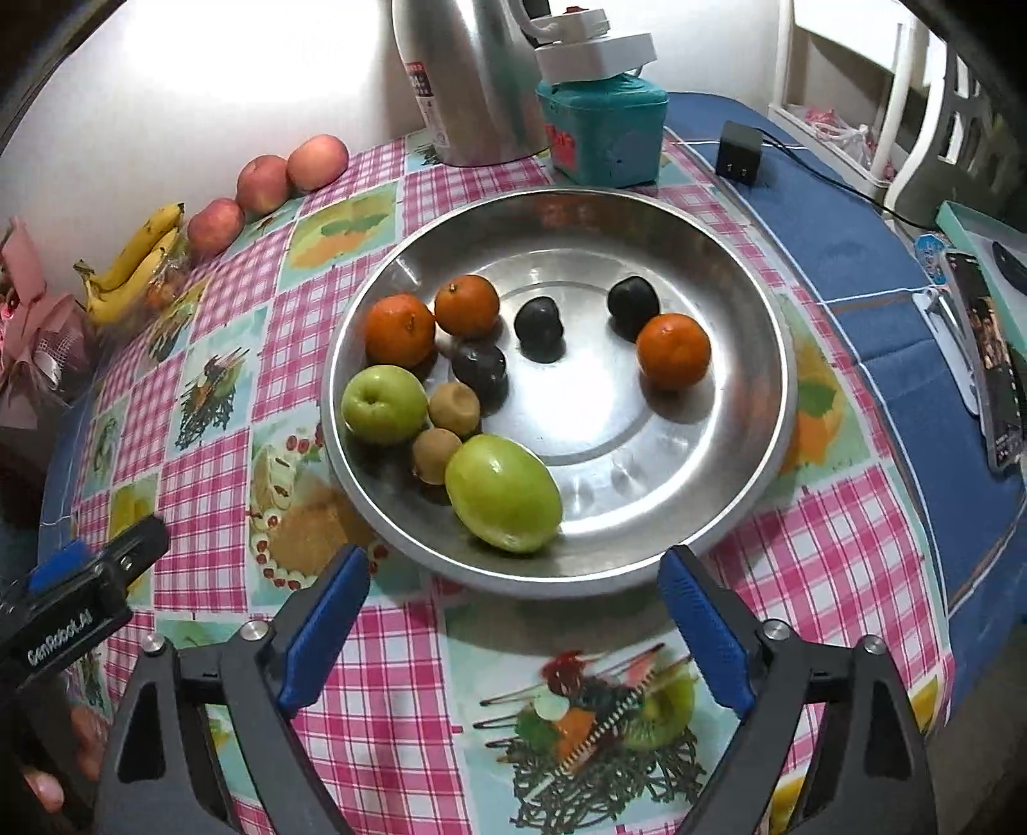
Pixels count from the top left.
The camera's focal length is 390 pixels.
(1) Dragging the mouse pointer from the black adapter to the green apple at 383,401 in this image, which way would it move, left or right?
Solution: left
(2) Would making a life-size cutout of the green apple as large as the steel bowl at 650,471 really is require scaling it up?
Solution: yes
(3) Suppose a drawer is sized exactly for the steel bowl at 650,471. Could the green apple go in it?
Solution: yes
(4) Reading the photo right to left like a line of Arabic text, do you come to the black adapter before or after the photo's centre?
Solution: before
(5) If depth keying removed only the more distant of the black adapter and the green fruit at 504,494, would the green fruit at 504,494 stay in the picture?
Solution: yes
